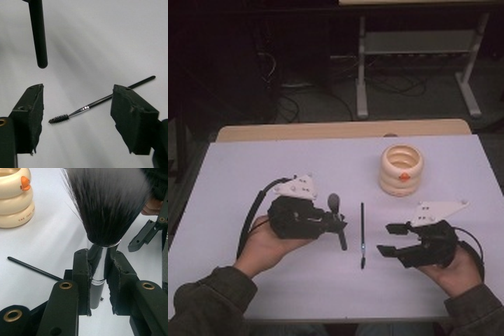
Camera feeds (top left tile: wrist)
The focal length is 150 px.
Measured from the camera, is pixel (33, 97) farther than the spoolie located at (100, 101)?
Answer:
no
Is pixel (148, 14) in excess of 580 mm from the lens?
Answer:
no
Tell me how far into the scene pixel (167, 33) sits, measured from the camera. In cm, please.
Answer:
about 31.8 cm
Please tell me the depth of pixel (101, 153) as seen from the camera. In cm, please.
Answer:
about 17.3 cm
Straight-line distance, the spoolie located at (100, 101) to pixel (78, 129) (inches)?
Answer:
about 1.9 in
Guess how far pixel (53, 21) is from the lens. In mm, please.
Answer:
about 345 mm
